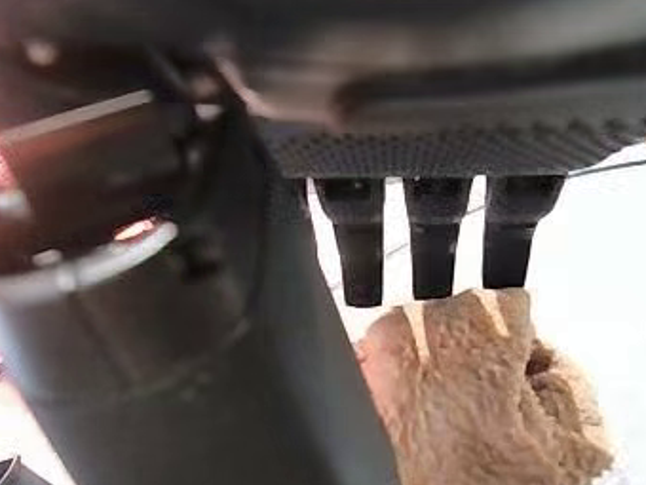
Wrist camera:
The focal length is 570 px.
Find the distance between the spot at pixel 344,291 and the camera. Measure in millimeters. The depth is 145 millimeters.
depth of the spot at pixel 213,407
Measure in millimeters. Depth: 63 millimeters.
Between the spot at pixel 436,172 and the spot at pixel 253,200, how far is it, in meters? ~0.028 meters
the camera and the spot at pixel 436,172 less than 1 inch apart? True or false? false
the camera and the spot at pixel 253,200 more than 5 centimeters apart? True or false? true
